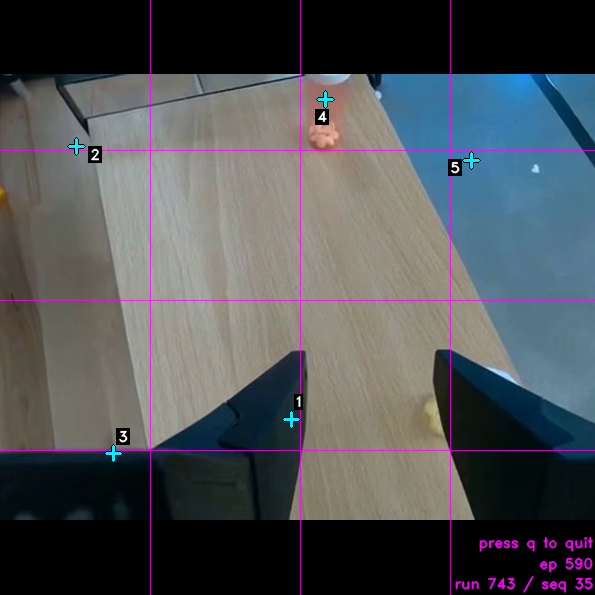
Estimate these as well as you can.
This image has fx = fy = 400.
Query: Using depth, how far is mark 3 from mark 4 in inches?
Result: Roughly 9.6 in.
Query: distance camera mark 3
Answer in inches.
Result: Roughly 1.5 in.
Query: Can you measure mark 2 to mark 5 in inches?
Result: Roughly 57.4 in.
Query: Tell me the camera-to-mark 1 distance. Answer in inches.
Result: Roughly 3.3 in.
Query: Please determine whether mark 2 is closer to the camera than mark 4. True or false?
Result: False.
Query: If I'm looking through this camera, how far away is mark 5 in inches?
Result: Roughly 59.8 in.
